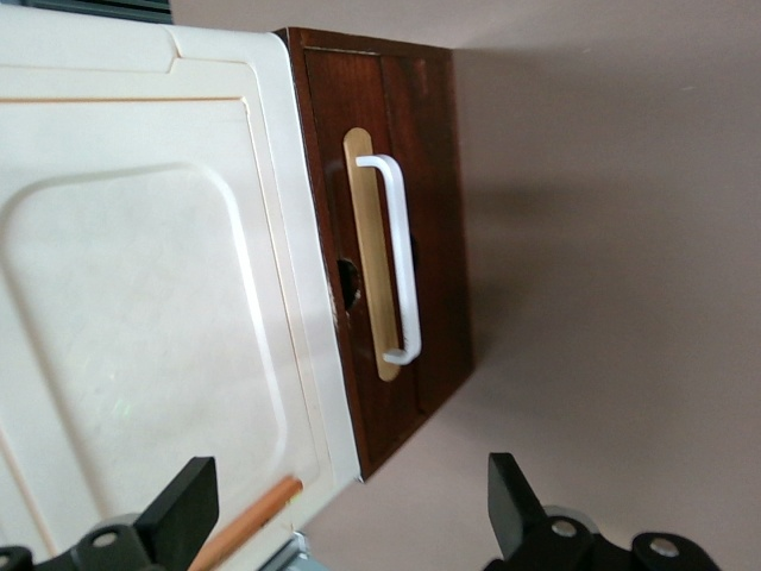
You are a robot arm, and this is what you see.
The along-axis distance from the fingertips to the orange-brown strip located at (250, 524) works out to 11.6 cm.
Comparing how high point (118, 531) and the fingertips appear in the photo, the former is lower.
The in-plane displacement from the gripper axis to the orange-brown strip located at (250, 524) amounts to 7.4 cm left and 11.8 cm down.
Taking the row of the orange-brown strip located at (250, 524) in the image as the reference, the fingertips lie above it.
